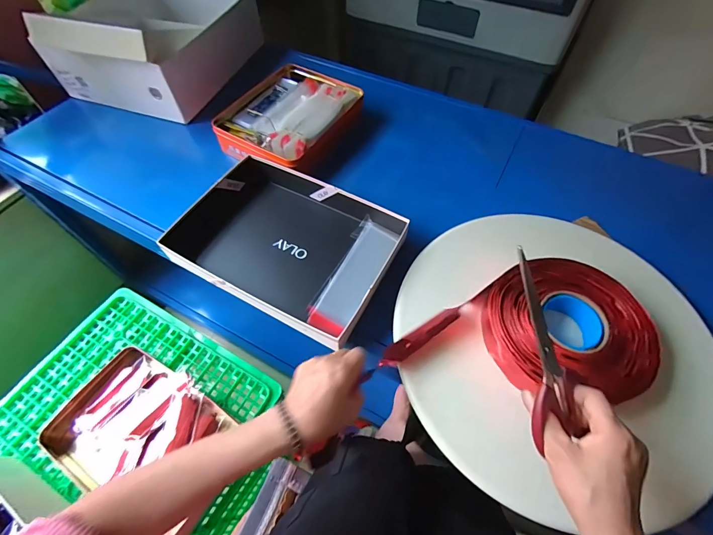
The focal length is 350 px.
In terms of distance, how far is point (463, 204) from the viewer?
60.8 centimetres

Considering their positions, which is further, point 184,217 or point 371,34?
point 371,34

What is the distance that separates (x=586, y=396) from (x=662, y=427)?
192 millimetres

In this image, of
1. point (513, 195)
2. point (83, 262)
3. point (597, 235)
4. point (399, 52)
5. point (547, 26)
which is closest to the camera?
point (597, 235)

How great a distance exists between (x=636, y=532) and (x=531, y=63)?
1.260 metres

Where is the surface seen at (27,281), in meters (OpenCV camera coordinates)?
(-0.956, 0.040, 1.015)

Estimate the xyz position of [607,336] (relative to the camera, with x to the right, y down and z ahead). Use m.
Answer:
(0.300, 0.082, 0.418)

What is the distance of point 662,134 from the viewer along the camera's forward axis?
111.9cm

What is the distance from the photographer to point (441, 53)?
121.4 centimetres

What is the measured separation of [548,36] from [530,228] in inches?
33.25

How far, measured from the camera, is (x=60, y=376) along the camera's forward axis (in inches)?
27.59

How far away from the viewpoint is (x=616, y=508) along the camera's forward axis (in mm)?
261

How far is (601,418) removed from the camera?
28.9cm

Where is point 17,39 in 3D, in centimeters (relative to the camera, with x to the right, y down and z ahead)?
(-67.0, -45.0, 69.1)

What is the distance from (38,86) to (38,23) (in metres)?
0.273

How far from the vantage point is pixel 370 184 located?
1.998 feet

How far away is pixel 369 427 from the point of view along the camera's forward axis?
0.854 m

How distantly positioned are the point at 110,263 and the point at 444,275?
1.087 meters

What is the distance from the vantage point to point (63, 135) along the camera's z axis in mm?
765

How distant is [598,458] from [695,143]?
1.210 m

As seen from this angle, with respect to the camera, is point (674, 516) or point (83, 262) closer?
point (674, 516)

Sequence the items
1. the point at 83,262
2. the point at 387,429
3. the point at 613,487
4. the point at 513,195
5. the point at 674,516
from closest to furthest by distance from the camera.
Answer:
the point at 613,487
the point at 674,516
the point at 513,195
the point at 387,429
the point at 83,262
